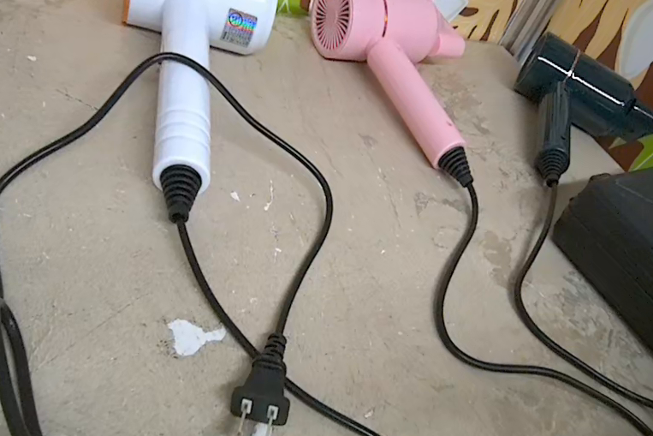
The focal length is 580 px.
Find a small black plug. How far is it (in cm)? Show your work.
Position in the image: (258, 397)
Edge pixels: (257, 421), (270, 335)
Apparent span = sqrt((270 - 257)^2 + (421 - 335)^2) = 87 px
Actual span: about 4.3 cm
Depth = focal length * actual span / apparent span = 580 * 4.3 / 87 = 28.7 cm
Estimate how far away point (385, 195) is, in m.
0.442
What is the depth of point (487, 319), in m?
0.395
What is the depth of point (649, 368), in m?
0.431
